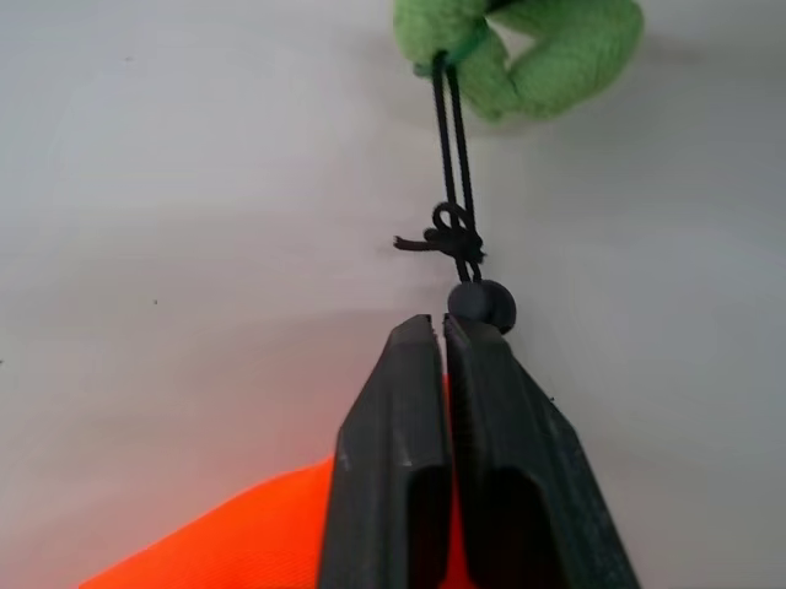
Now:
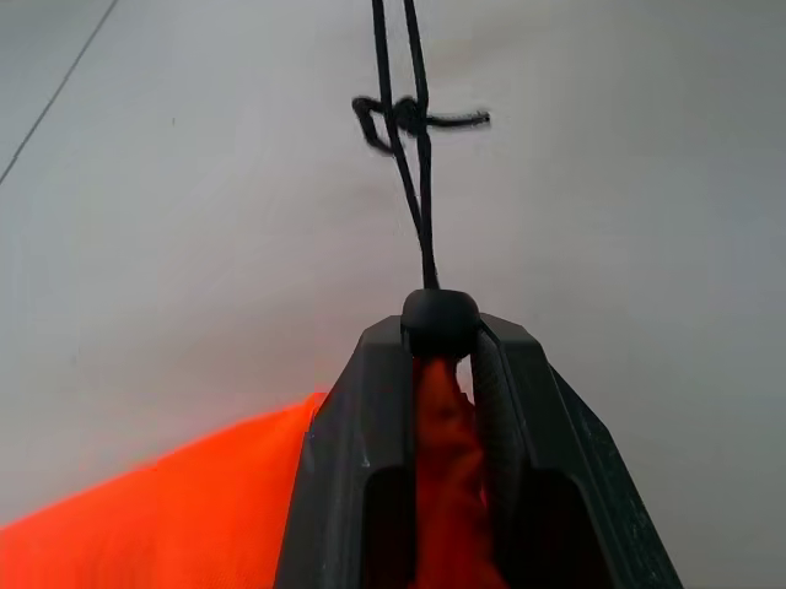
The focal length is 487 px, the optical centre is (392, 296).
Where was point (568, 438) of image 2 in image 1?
on the gripper
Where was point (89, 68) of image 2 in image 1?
out of view
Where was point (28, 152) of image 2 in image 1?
out of view
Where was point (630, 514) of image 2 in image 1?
on the gripper
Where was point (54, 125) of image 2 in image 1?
out of view
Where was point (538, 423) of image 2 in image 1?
on the gripper
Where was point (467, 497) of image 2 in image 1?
on the gripper
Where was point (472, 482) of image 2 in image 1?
on the gripper
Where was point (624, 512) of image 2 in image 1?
on the gripper
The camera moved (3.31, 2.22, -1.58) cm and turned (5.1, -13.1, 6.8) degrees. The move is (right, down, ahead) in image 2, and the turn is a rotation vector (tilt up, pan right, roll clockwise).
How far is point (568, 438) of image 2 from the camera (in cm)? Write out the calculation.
Same point in image 1: it moves with the camera, so can't triangulate
Depth by eye ~ 6.3 cm
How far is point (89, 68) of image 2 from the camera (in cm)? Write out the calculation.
Same point in image 1: out of view, so can't triangulate
Depth by eye ~ 26.5 cm
